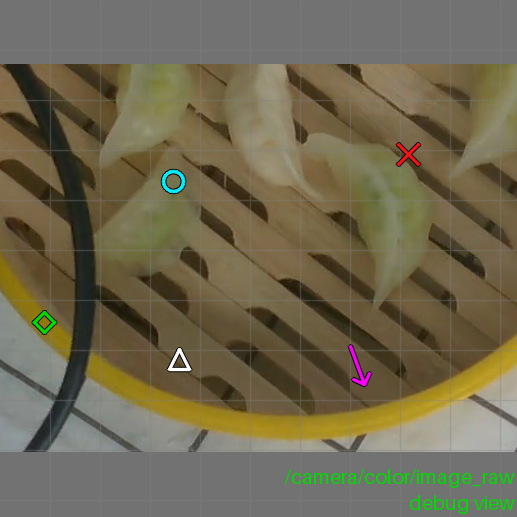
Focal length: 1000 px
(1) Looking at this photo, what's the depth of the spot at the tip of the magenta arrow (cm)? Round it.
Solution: Roughly 33 centimeters
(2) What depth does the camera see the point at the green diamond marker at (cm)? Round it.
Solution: Roughly 31 centimeters
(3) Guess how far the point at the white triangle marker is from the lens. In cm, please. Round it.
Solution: Roughly 33 centimeters
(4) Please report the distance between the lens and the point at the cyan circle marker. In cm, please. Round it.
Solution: Roughly 33 centimeters
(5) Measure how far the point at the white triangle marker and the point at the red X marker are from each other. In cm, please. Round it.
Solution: Roughly 10 centimeters
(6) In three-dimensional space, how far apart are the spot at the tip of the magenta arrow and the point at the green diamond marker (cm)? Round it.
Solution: Roughly 11 centimeters
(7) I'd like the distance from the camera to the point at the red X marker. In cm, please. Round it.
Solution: Roughly 34 centimeters
